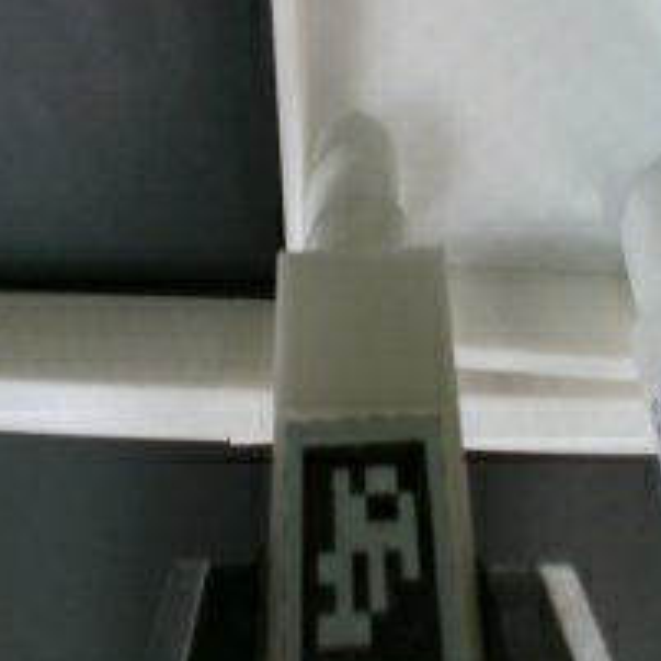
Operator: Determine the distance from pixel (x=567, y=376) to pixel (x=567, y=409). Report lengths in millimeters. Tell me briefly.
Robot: I'd say 7 millimeters.
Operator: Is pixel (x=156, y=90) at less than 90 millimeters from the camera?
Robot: No
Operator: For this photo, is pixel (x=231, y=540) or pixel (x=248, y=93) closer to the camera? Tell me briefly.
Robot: Looks like pixel (x=248, y=93).
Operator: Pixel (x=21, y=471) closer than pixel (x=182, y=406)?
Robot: No
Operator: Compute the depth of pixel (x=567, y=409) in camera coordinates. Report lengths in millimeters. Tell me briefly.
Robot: That's 205 millimeters.
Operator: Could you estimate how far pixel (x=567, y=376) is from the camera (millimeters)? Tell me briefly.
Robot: 205 millimeters or so.
